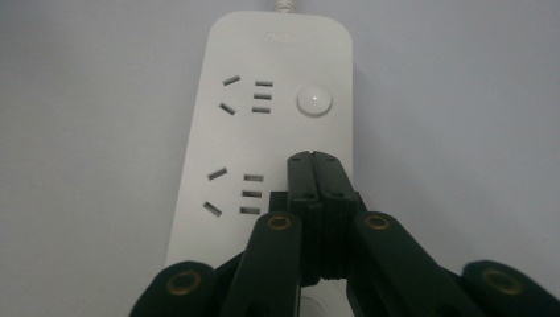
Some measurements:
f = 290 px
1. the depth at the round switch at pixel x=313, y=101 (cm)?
about 12.2cm
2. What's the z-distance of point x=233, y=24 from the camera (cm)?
about 13.6cm
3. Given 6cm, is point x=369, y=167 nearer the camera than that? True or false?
false
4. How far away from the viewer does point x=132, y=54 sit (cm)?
about 16.7cm
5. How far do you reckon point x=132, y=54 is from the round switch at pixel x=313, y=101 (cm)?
about 11.6cm
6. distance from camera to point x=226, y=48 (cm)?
about 13.1cm
